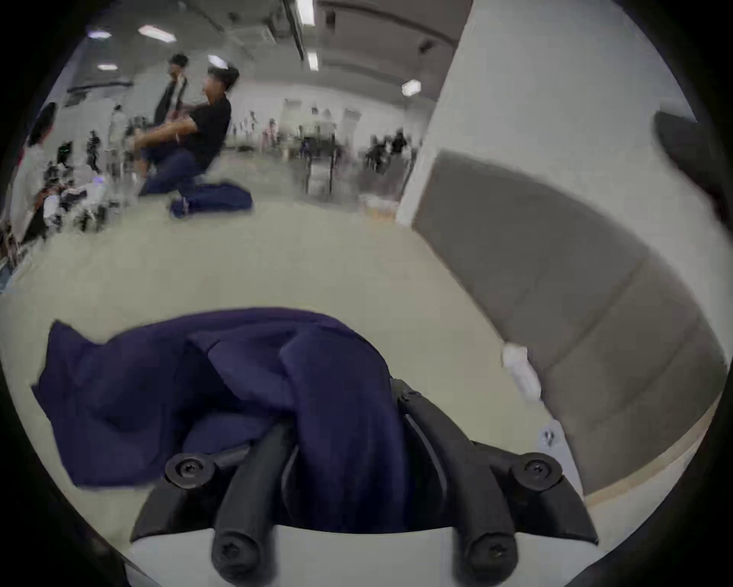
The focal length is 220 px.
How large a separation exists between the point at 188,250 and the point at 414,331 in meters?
0.483

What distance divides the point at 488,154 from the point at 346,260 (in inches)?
25.50

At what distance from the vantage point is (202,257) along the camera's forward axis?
13.84 inches

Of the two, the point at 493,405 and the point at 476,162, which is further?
the point at 476,162

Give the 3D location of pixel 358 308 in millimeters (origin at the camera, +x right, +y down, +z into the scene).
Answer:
(-14, 24, 362)

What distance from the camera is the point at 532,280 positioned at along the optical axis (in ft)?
1.232

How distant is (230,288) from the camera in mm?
313

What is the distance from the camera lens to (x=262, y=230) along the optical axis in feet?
1.612

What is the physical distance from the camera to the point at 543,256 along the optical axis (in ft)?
1.149

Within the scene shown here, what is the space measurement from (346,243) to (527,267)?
43.6 centimetres

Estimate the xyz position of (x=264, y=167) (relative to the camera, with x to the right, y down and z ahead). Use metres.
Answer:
(-1.966, -2.429, 3.426)

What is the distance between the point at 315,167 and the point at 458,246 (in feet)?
8.481

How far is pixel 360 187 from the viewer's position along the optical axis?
138.12 inches

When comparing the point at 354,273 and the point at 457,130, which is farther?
the point at 457,130

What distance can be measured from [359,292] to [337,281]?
1.86 inches

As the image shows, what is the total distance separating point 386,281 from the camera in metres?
0.453

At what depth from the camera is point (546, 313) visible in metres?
0.339

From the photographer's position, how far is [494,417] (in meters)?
0.253

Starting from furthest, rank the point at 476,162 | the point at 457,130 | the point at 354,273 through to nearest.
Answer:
the point at 457,130 → the point at 476,162 → the point at 354,273

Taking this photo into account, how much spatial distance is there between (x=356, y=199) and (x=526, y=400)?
2.881 metres

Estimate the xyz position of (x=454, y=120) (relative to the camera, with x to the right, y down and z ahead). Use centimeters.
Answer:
(41.4, -82.2, 76.1)

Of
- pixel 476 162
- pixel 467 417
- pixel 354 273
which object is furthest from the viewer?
pixel 476 162

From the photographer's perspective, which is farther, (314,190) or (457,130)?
(314,190)
